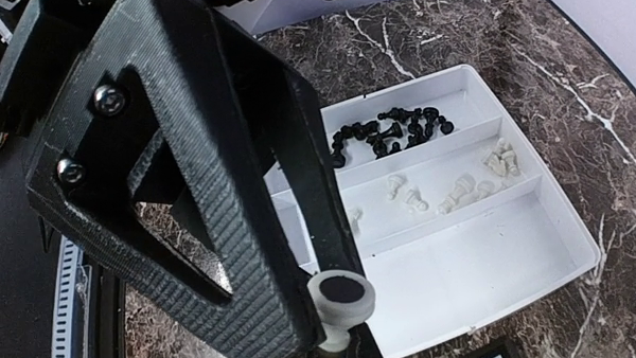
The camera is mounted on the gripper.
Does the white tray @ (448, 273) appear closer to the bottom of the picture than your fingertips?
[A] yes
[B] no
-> [B]
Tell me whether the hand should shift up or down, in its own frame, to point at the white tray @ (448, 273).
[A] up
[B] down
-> [B]
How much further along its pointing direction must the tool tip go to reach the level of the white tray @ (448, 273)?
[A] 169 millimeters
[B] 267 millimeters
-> [A]
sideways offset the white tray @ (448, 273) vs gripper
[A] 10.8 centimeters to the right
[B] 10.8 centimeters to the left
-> [A]
